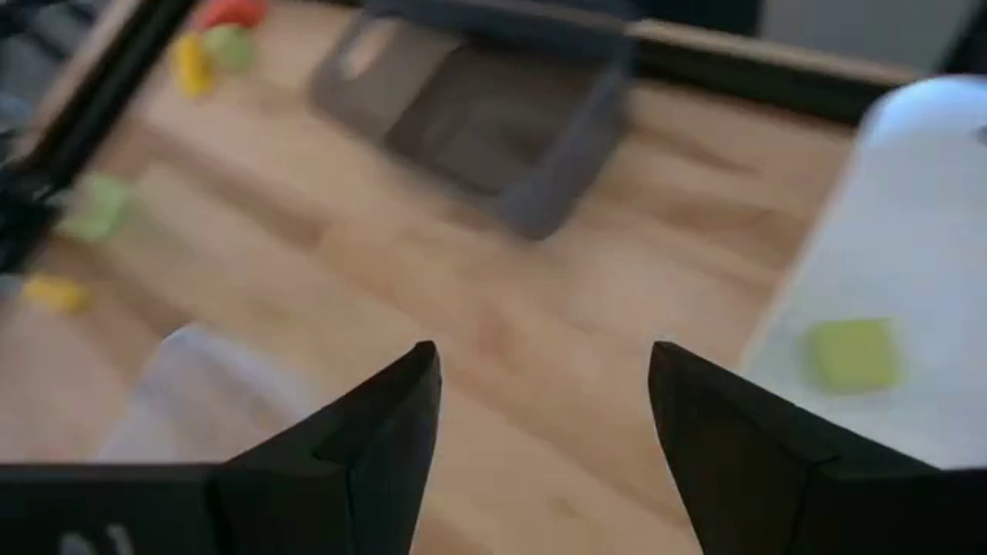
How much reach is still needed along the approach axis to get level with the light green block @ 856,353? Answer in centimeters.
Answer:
10.6
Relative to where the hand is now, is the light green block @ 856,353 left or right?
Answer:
right
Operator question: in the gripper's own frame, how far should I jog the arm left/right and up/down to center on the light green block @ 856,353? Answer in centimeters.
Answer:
right by 15.3, then down by 5.5
